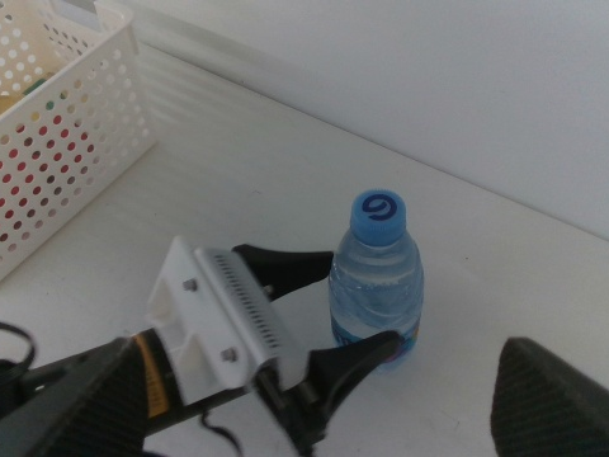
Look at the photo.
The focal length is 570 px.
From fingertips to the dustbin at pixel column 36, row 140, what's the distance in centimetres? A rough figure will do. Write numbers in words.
forty-one centimetres
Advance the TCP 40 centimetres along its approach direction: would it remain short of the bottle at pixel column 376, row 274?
nope
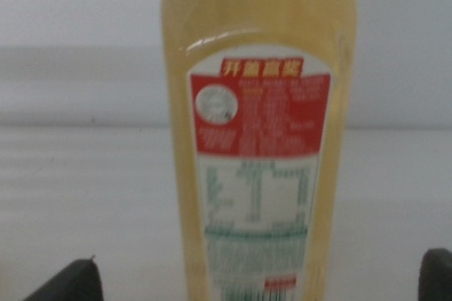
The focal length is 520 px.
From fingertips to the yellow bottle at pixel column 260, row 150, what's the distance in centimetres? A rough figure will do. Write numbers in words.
five centimetres
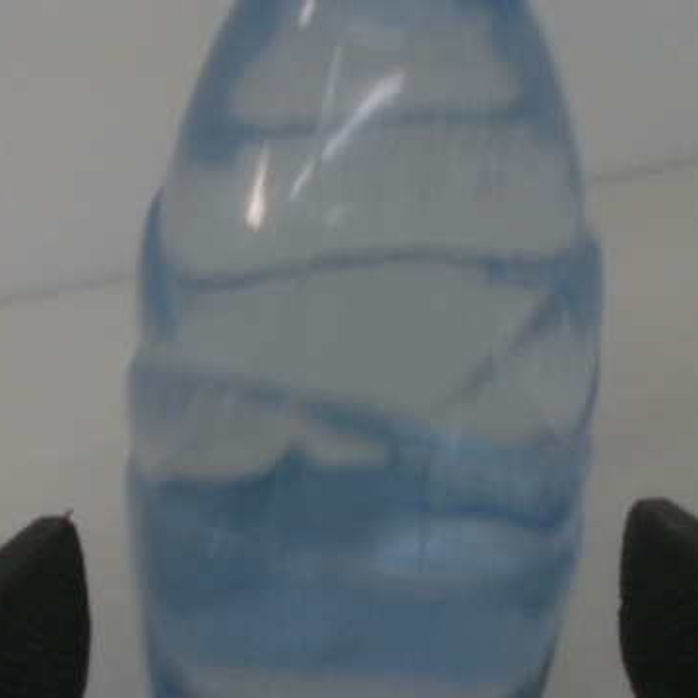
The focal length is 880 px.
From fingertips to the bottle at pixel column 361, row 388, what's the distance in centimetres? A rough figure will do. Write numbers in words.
fifteen centimetres
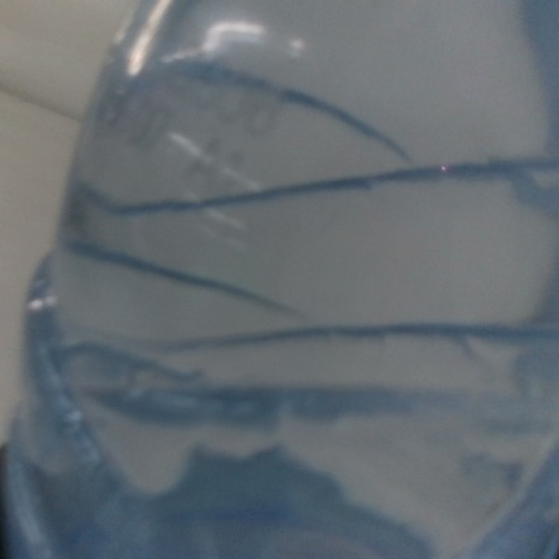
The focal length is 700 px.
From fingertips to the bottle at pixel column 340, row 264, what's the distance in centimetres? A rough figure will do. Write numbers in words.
sixteen centimetres
